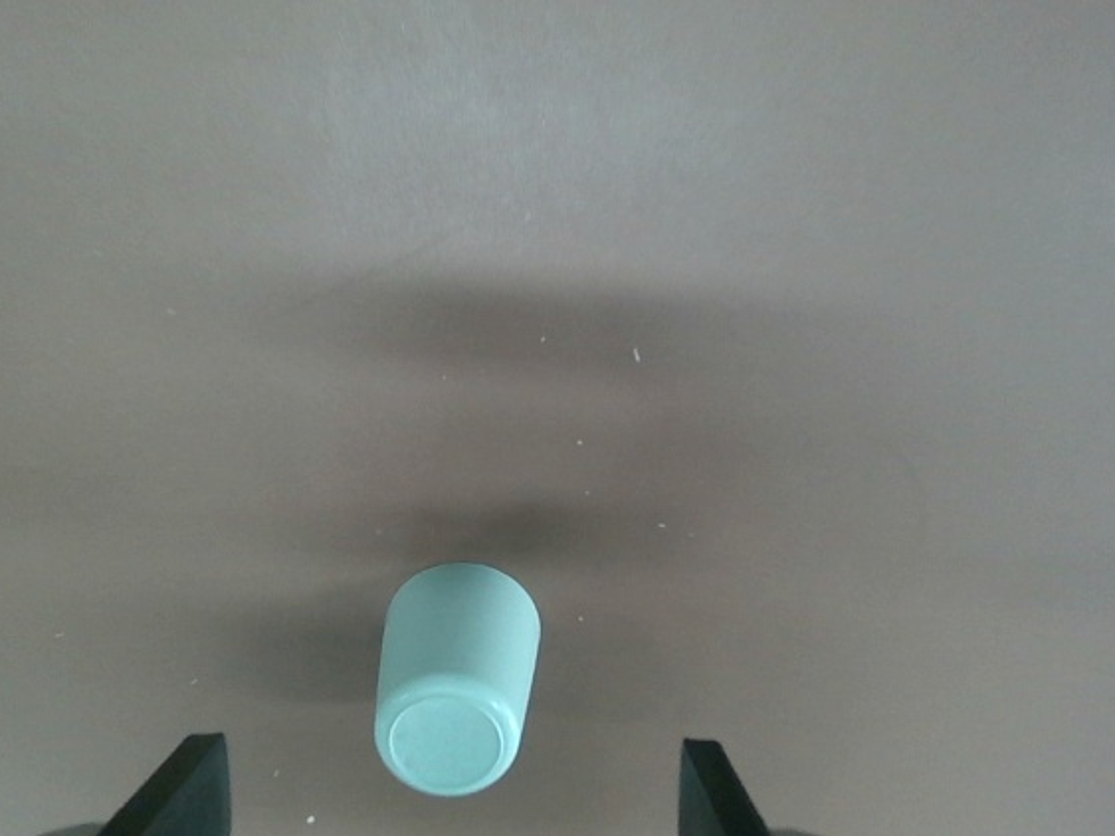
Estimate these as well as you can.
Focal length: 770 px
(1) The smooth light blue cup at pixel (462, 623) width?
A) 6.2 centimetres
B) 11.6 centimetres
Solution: A)
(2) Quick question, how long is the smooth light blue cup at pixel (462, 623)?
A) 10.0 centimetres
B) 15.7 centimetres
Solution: A)
